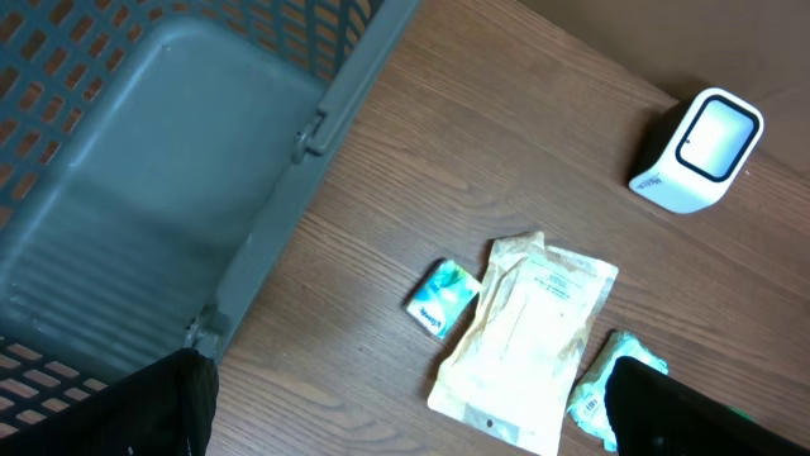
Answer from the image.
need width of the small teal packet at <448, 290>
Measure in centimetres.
5.1
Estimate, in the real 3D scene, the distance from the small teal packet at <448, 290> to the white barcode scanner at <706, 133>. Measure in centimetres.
34.1
